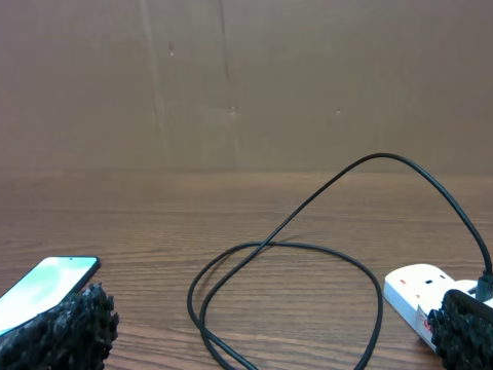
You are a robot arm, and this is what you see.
left or right for the phone
Tell me briefly.
The phone? left.
Measured only along the gripper's pointing direction, how far away from the fingertips is the black plug in mm? Answer in a sentence.
I'd say 126 millimeters.
Project the fingertip-to-phone vector onto the approach axis: how long is it in mm? Tell me briefly.
Estimated 230 millimeters.
